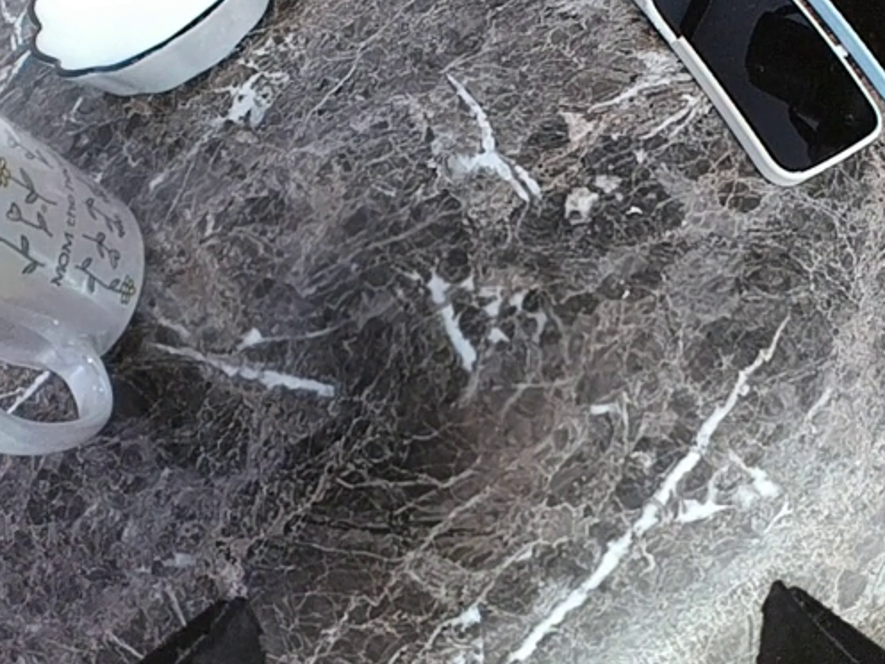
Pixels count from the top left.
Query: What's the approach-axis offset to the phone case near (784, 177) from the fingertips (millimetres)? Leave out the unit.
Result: 179
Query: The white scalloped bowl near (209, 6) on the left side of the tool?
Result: yes
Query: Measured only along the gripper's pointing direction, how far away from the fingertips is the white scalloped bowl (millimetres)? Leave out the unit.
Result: 190
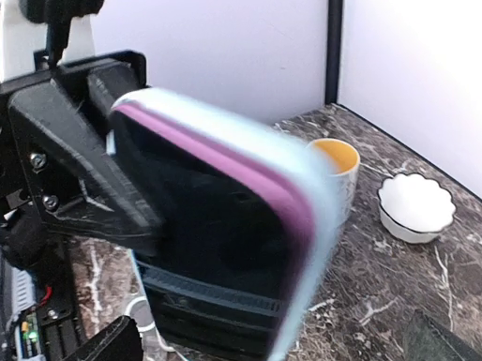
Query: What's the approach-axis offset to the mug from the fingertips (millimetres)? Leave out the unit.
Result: 396
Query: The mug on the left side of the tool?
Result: no
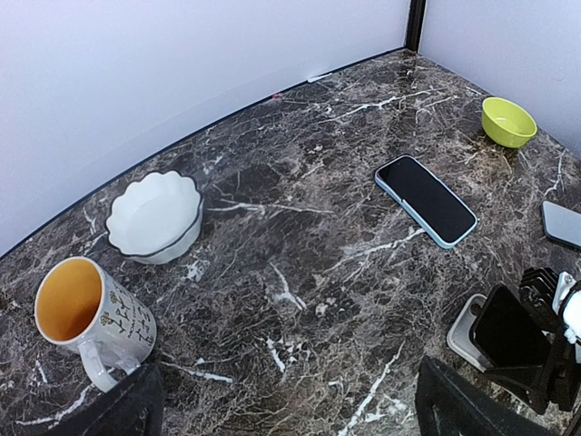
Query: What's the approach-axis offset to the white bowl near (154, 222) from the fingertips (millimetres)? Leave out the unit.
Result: 307
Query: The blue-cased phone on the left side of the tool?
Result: no
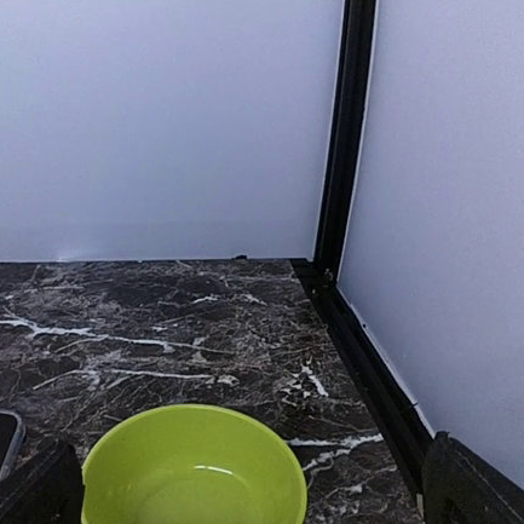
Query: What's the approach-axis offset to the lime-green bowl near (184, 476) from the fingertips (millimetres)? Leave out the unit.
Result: 83
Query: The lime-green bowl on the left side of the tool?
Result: yes
